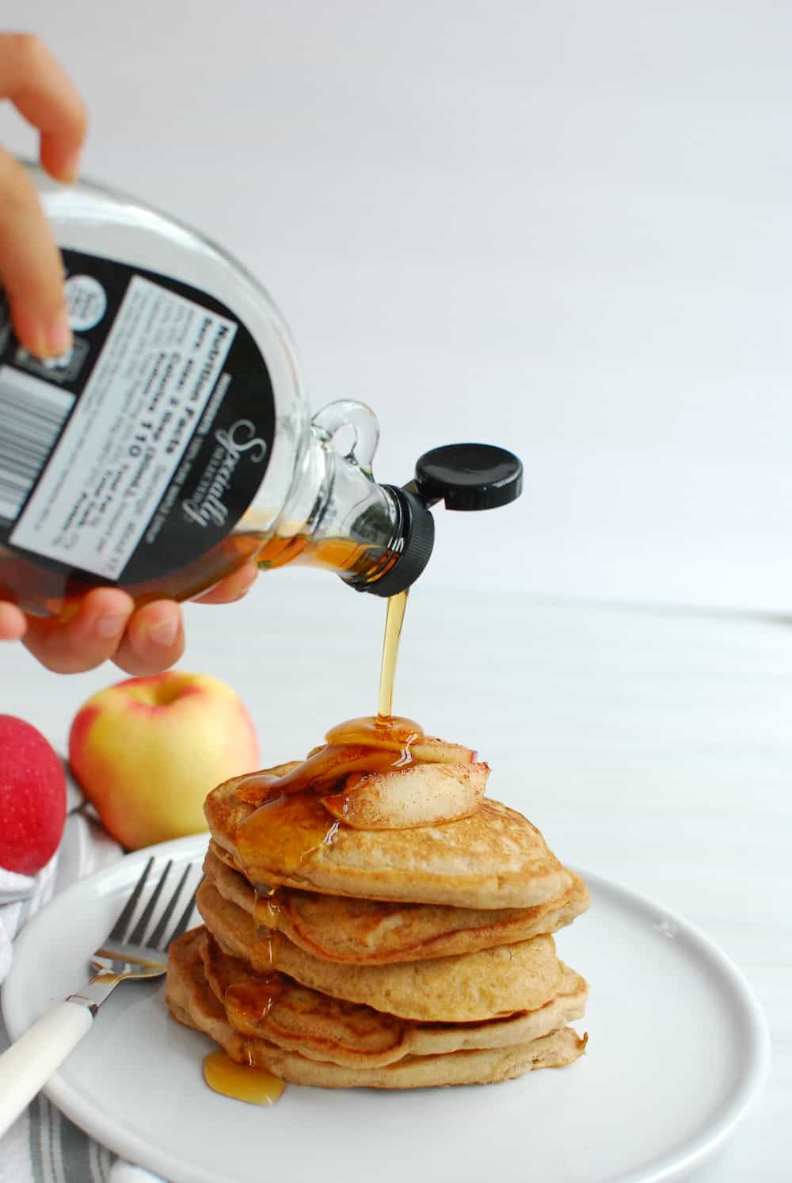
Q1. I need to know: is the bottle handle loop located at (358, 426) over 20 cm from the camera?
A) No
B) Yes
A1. B)

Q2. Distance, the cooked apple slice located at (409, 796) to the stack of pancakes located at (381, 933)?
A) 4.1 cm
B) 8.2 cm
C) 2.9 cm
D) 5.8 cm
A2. A)

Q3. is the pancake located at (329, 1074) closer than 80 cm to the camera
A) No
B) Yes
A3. B)

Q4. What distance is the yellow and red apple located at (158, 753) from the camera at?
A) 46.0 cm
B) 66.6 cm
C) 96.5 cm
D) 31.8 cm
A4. B)

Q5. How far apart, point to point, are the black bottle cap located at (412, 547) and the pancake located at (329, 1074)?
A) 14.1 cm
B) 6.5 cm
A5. A)

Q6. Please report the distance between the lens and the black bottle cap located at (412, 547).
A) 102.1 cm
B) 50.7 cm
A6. B)

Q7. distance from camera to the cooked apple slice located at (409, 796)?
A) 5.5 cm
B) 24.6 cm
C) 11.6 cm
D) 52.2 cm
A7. D)

